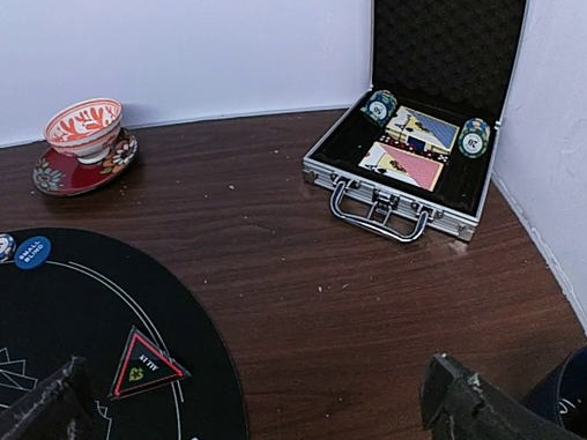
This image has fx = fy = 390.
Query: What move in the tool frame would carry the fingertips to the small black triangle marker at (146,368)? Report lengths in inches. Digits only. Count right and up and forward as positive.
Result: [-3.6, -6.6, 5.3]
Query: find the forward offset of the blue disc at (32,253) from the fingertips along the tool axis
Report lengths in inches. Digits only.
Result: 10.2
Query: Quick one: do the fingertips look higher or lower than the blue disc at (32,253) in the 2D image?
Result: lower
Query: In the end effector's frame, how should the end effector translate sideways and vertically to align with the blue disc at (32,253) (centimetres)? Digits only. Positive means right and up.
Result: [-25.4, -14.7]
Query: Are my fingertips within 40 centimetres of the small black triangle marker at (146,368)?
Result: yes
